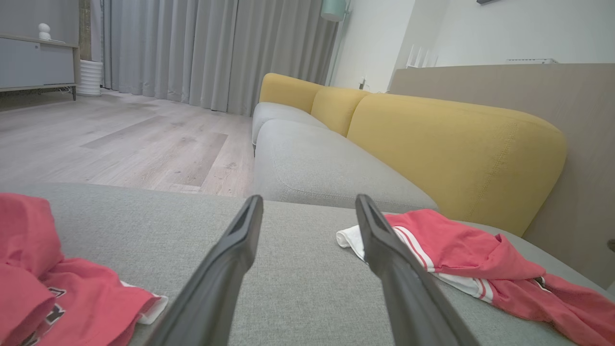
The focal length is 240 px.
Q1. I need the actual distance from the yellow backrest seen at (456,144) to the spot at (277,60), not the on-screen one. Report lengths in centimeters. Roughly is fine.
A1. 310

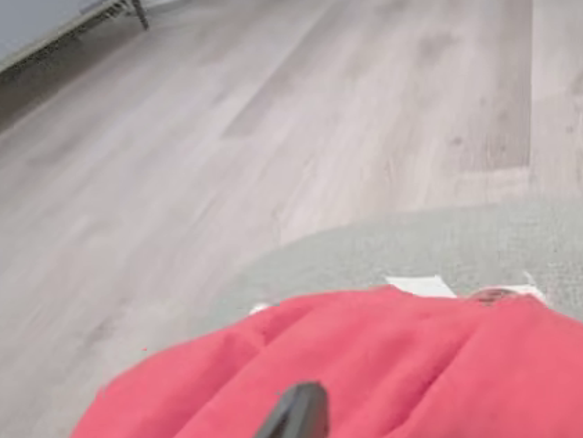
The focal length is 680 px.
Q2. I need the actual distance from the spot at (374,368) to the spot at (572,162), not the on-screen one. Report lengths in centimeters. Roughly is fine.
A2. 112

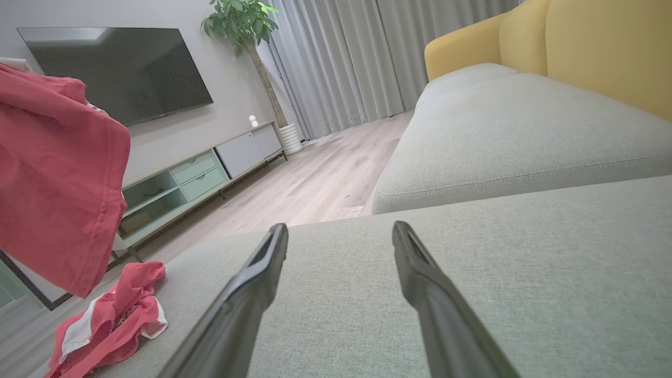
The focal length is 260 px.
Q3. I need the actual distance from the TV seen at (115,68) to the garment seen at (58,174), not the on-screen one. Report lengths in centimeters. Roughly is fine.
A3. 239

